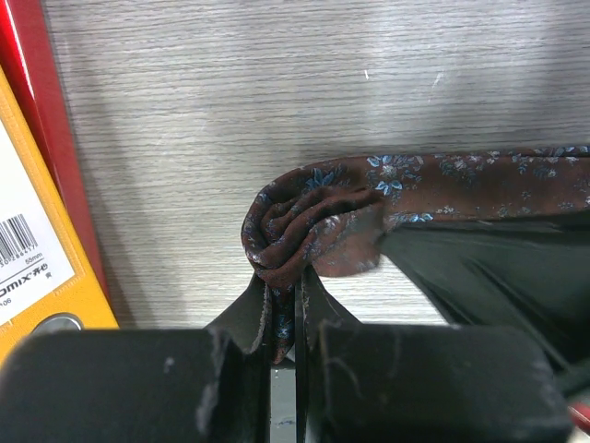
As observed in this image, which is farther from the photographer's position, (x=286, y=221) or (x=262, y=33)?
(x=262, y=33)

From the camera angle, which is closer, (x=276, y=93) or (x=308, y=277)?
(x=308, y=277)

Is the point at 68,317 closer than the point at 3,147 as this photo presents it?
No

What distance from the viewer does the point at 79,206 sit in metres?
0.20

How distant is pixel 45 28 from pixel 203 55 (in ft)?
0.24

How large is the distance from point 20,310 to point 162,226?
82 mm

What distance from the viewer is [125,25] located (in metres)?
0.17

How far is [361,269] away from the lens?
164 mm

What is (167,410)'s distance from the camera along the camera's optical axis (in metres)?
0.03

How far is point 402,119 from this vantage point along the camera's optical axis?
182 mm

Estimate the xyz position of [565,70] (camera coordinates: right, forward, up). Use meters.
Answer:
(0.126, 0.167, 0.071)

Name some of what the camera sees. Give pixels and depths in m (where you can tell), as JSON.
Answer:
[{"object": "tie", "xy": [462, 185]}, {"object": "table", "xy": [277, 82], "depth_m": 0.177}]

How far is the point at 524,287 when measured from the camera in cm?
12.9

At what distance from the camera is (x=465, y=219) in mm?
181

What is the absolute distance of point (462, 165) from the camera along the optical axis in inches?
7.01

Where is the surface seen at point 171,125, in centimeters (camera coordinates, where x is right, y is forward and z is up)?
(-6.5, 18.9, 5.2)

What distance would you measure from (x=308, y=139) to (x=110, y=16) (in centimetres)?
10.9

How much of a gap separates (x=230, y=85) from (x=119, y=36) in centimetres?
5.6
